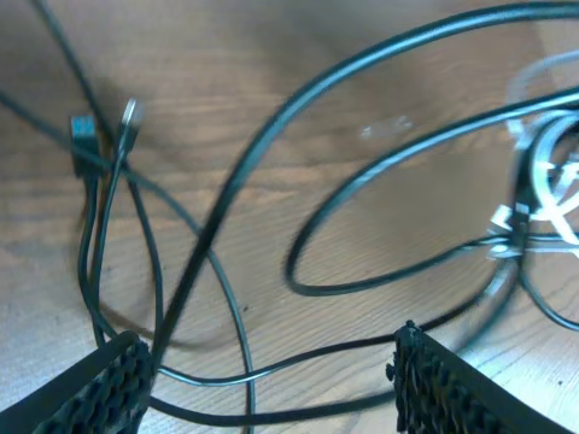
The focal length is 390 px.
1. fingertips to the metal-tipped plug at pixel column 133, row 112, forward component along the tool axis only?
19.9 cm
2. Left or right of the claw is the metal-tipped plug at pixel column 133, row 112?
left
